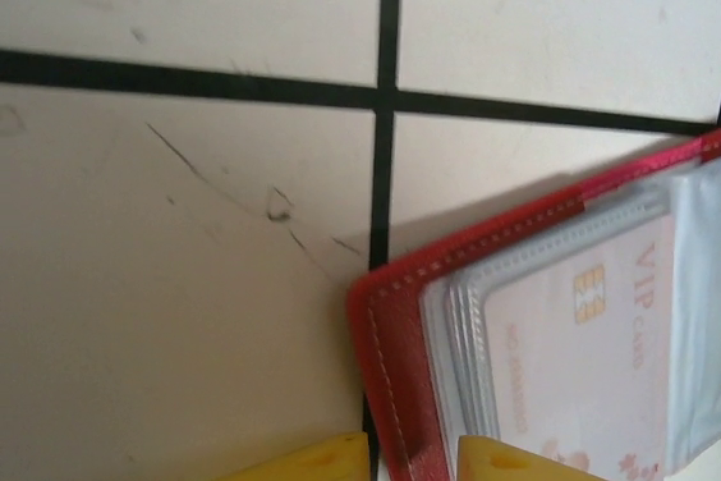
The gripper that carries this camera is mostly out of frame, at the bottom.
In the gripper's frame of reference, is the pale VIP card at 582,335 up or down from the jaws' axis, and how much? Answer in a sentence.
Move 0.012 m up.
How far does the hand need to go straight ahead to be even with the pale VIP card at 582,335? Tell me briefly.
0.022 m.
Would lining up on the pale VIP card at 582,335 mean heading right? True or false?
true
